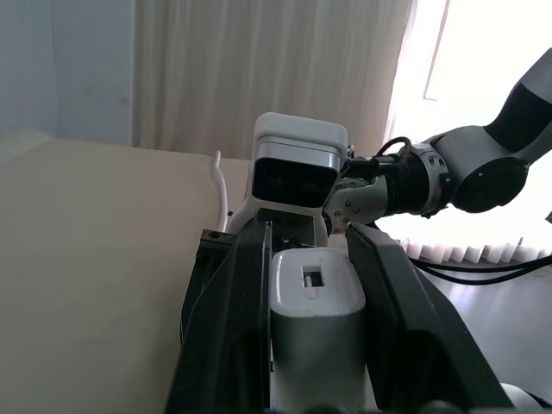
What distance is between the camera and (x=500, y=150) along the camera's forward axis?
0.860 feet

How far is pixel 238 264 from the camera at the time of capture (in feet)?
0.24

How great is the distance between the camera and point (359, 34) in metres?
1.30

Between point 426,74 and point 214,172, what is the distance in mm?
1302

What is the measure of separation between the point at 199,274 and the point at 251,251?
10.8 cm

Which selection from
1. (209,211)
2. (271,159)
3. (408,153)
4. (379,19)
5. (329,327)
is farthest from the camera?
(379,19)

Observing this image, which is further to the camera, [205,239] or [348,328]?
[205,239]

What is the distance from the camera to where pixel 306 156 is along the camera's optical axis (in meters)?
0.15

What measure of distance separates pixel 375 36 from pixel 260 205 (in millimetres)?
1368

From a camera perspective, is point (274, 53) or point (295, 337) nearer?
point (295, 337)

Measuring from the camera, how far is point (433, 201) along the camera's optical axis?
28.5cm

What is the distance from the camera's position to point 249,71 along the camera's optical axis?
1314 mm

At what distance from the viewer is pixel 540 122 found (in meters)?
0.25

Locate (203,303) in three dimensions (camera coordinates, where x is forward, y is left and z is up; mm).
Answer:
(67, 14, -19)

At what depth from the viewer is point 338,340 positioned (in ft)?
0.24

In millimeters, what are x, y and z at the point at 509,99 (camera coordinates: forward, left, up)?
(267, -189, 88)

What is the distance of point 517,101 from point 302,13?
1198mm

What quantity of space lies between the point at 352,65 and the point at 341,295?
1.44m

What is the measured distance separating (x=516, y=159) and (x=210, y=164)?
0.43m

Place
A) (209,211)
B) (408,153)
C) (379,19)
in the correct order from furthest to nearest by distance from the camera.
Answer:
(379,19)
(209,211)
(408,153)

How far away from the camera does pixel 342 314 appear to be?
71mm

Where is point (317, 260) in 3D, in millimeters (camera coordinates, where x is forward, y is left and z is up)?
(89, -11, -13)

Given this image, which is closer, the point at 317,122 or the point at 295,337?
the point at 295,337
